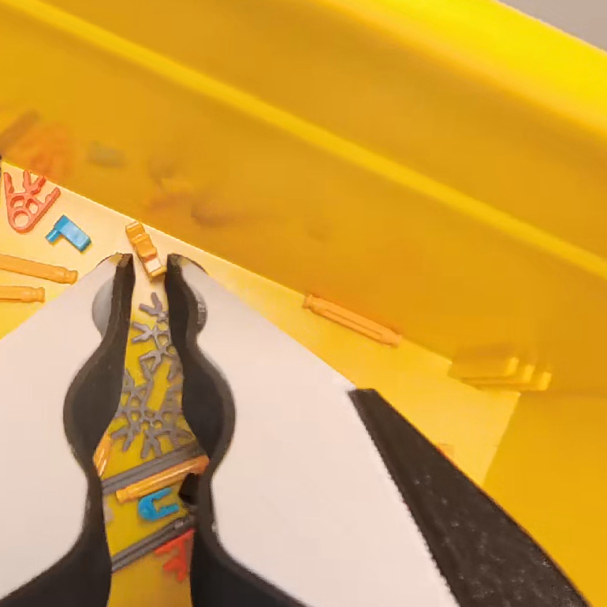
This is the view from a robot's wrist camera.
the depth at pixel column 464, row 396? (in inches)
6.7 in
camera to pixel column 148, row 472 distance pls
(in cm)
14.4 cm
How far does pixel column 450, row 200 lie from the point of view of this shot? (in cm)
9.0 cm
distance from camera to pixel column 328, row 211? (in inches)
4.3 in
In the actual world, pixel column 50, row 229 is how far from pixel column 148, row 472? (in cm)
6.3 cm
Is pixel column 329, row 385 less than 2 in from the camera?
nope
